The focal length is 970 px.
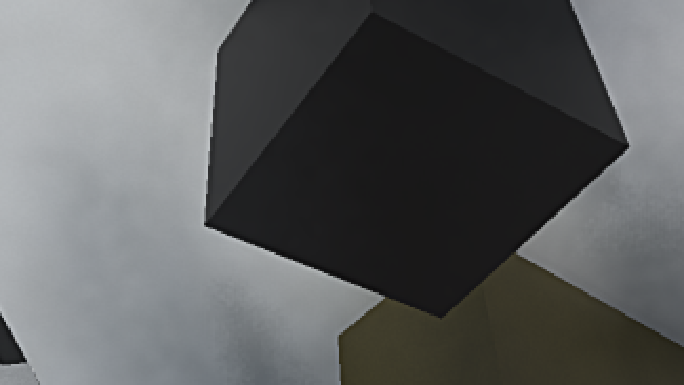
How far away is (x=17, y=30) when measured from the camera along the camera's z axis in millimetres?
189

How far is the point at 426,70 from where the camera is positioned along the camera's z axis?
0.140 meters

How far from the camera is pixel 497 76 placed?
14.2cm

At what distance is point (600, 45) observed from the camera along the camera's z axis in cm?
19.9

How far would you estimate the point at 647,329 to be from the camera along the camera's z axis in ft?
0.862

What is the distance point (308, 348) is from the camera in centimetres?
26.5

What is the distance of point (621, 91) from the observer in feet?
0.683

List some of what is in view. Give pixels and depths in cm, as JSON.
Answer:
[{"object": "cube", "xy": [403, 99], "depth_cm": 14.4}]
